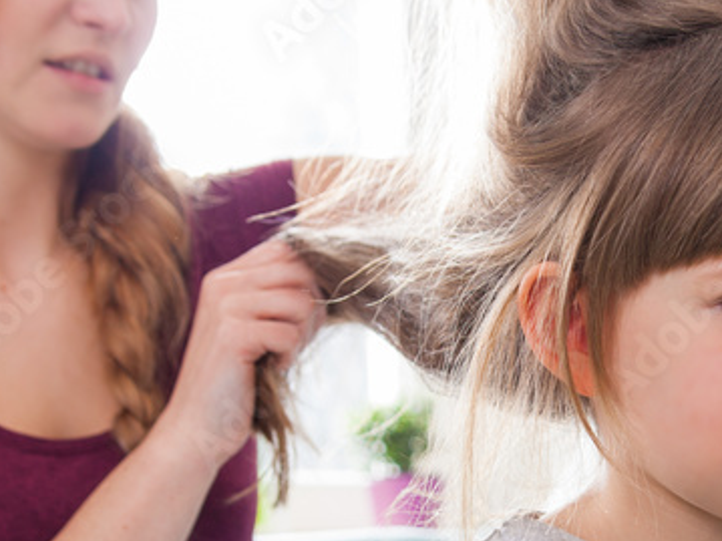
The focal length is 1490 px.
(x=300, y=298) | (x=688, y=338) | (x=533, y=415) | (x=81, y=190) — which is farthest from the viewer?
(x=81, y=190)

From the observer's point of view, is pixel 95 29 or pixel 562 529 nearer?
pixel 562 529

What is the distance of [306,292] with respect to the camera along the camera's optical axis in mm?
1037

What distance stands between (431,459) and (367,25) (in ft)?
7.03

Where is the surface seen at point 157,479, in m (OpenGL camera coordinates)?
(-0.14, -0.14, -1.01)

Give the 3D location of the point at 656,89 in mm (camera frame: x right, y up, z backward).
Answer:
(153, 93, -763)

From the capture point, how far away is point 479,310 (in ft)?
2.80

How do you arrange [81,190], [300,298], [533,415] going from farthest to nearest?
[81,190] > [300,298] > [533,415]

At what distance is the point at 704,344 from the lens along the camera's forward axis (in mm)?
684

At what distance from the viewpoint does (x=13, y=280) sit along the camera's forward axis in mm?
1219

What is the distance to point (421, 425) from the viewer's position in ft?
7.90

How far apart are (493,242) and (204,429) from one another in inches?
11.6

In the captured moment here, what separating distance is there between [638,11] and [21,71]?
1.71ft

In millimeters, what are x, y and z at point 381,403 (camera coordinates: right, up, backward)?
(38, -243, -2714)

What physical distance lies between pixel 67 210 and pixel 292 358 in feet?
0.98

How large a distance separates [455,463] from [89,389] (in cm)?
43

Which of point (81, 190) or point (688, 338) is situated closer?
point (688, 338)

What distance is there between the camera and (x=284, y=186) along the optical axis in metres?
1.27

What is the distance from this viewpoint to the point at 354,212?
1111 mm

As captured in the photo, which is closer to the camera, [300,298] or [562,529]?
[562,529]

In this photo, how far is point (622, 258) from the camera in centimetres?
73

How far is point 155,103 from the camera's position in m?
2.70

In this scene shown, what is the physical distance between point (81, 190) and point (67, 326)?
0.13m
